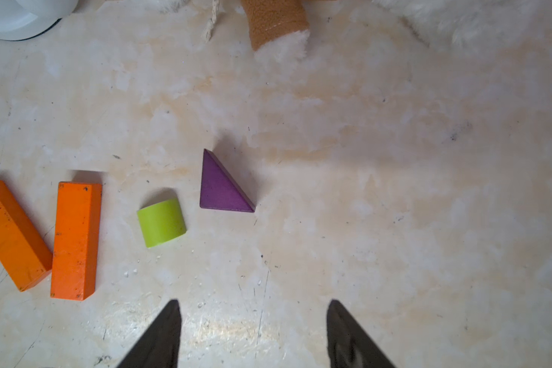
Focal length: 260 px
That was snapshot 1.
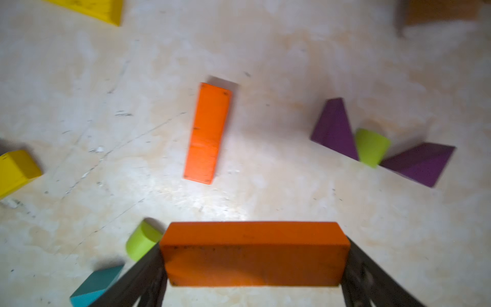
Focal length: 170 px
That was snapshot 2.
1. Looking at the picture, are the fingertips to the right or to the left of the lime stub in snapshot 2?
Left.
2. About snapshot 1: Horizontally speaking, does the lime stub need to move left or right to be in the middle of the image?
Right.
